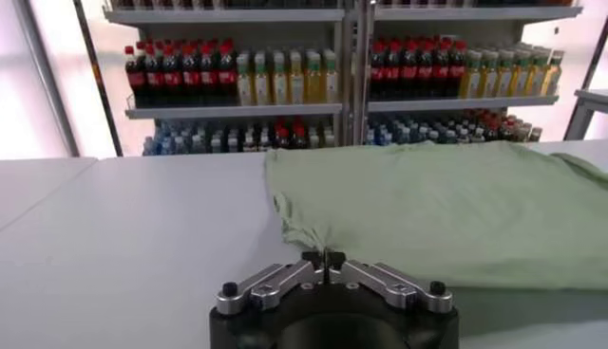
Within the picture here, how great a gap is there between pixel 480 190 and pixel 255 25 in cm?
131.4

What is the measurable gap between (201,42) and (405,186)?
123.0 cm

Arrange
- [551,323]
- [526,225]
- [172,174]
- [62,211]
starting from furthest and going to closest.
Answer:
[172,174]
[62,211]
[526,225]
[551,323]

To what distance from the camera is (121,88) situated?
5.625 ft

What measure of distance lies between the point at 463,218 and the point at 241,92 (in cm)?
106.4

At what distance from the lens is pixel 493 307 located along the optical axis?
0.977 ft

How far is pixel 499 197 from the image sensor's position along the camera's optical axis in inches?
18.68

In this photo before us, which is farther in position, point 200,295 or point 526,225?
point 526,225

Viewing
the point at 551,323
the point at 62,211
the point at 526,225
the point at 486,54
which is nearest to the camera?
the point at 551,323

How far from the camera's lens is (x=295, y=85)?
1293mm

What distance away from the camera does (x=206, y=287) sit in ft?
1.072

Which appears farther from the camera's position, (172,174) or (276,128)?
(276,128)

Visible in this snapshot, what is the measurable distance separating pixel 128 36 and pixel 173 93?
0.632 meters

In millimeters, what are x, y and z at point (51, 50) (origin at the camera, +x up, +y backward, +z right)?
(711, -1712, -1392)

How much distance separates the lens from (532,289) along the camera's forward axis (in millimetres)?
311

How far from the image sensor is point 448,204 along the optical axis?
0.460 metres

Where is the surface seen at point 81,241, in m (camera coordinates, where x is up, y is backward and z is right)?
(-0.079, -0.395, -0.283)

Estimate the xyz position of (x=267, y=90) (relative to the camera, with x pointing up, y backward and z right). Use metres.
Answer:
(0.367, -1.291, -0.151)

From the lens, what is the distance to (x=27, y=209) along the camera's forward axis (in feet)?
1.517

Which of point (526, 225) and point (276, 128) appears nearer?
point (526, 225)

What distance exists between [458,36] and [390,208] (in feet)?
4.953

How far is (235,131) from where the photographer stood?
1482 mm

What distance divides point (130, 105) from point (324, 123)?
0.858 m
